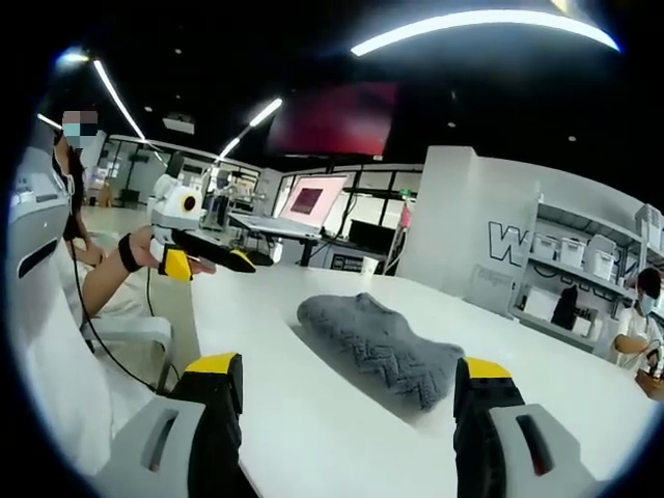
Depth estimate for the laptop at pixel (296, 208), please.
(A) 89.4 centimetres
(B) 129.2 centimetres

(A)

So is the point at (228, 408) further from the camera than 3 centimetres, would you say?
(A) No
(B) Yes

(B)

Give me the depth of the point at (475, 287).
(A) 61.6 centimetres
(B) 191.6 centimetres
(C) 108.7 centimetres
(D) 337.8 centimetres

(B)

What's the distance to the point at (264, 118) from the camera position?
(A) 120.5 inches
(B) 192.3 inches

(A)

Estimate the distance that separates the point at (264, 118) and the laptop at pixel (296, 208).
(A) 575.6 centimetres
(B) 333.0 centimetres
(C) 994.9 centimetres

(B)

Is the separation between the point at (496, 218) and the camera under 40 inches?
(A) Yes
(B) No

(B)

